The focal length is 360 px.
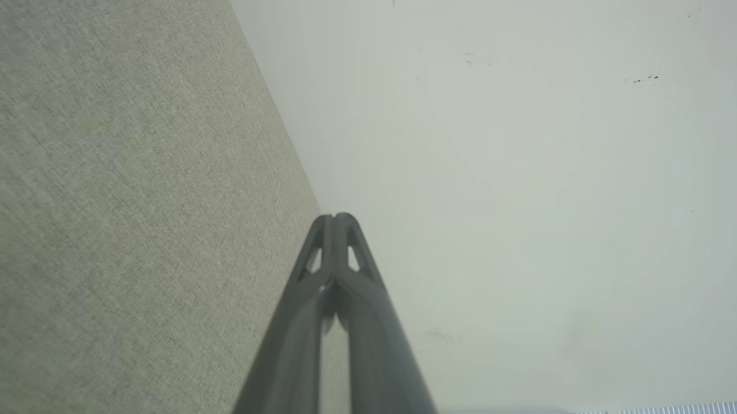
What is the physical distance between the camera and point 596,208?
2.312 ft

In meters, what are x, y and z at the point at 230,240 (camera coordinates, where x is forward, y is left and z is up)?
(0.248, 0.098, -0.024)

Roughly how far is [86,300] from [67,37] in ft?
0.398

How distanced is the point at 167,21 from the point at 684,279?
1030 millimetres

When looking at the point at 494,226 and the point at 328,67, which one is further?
the point at 494,226

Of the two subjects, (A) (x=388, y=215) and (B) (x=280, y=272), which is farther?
(A) (x=388, y=215)

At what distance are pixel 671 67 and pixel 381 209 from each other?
1.708 feet

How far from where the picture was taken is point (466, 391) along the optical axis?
1.146m

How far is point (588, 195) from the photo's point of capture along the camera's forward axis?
0.688 meters

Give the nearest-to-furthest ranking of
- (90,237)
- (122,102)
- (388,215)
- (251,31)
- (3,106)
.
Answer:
(3,106) < (90,237) < (122,102) < (251,31) < (388,215)

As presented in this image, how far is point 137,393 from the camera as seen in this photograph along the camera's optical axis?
16.2 cm

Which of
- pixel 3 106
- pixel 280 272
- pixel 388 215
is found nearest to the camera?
pixel 3 106

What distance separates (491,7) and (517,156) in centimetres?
25.5

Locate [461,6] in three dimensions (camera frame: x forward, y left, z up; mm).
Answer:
(500, -132, 285)

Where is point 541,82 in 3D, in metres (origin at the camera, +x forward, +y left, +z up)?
(0.563, -0.271, 0.196)

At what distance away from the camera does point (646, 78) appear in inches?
21.81

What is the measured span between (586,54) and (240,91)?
1.680ft

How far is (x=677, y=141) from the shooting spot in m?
0.615

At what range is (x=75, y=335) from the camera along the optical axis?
0.139 m

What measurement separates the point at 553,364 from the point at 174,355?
1.121m

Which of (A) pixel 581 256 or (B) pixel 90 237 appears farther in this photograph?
(A) pixel 581 256

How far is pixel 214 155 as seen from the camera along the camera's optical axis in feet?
0.814

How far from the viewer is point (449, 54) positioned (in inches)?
21.28
